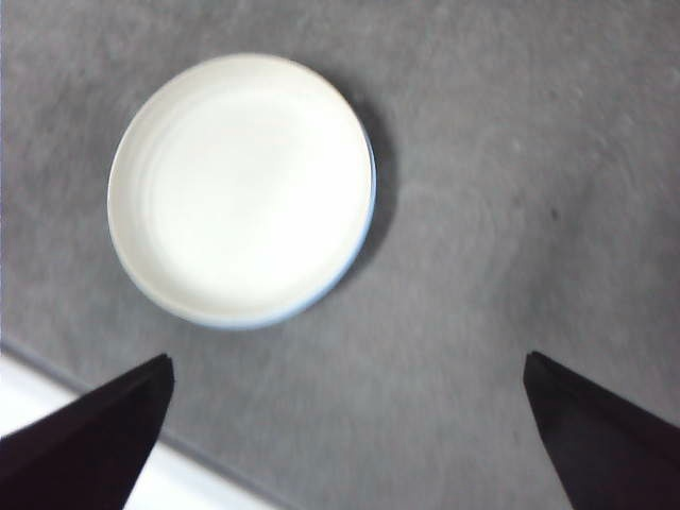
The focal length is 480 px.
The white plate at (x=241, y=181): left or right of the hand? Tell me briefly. I'd say left.
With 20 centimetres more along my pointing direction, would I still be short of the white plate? Yes
